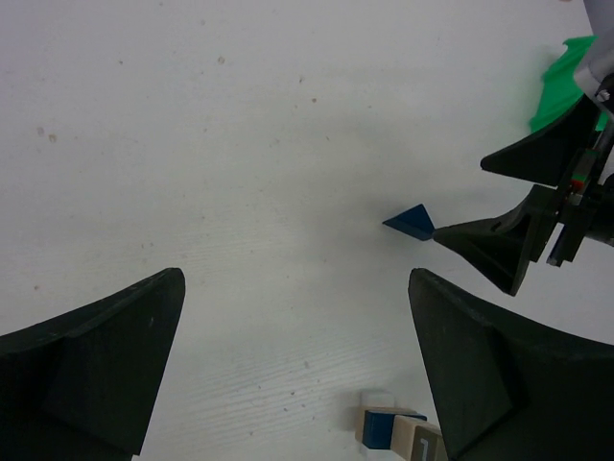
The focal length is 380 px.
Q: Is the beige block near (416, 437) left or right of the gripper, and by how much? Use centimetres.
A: Right: 9.6 centimetres.
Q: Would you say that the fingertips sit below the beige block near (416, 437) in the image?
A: No.
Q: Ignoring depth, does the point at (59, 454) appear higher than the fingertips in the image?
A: No.
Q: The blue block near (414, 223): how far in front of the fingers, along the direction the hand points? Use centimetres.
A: About 20.2 centimetres.
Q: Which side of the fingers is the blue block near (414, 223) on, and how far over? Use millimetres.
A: Right: 122 millimetres.
